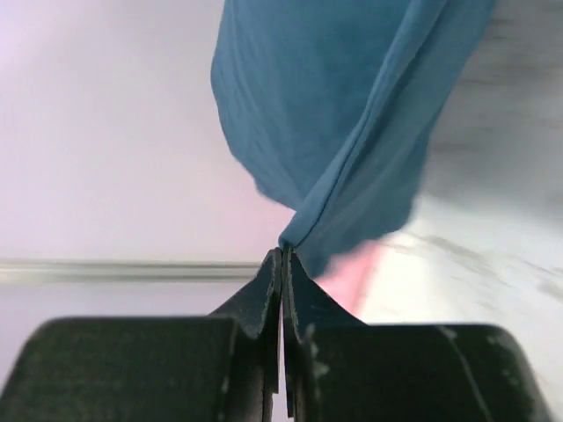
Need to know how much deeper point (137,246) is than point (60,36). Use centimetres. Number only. 18.3
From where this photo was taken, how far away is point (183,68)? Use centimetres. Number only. 49.7
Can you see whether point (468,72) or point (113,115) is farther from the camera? point (113,115)
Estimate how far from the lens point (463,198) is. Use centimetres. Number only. 30.3
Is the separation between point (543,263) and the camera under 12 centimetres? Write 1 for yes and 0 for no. 0
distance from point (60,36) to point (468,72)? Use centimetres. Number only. 48.2
